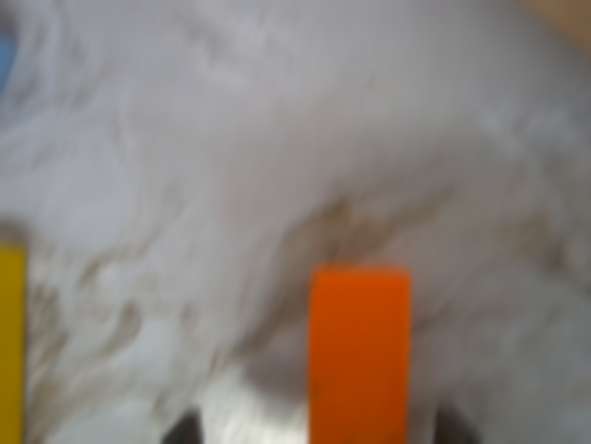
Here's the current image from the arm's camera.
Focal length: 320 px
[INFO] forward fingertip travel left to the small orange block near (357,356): 6 mm
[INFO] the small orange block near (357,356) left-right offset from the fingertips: right by 10 mm
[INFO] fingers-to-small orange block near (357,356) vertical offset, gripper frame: up by 20 mm
